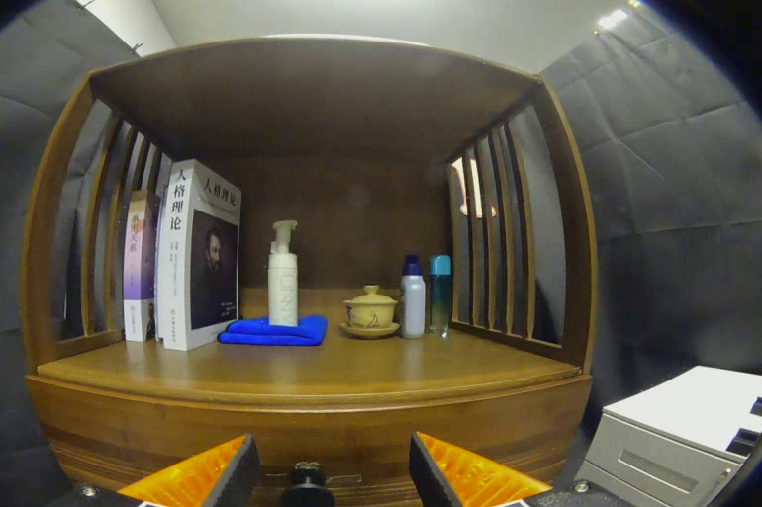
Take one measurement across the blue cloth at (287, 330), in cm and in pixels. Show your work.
Actual span ≈ 13.6 cm
Edges: (226, 330), (326, 330)
Span in pixels = 326 − 226 = 100 px
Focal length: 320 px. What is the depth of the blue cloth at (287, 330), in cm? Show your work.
Distance = focal length × actual span / span in pixels = 320 × 13.6 / 100 = 43.5 cm
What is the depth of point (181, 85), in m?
0.276
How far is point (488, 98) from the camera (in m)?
0.302
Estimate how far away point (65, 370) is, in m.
0.224
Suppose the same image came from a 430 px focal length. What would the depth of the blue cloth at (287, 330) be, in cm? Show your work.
Distance = focal length × actual span / span in pixels = 430 × 13.6 / 100 = 58.5 cm
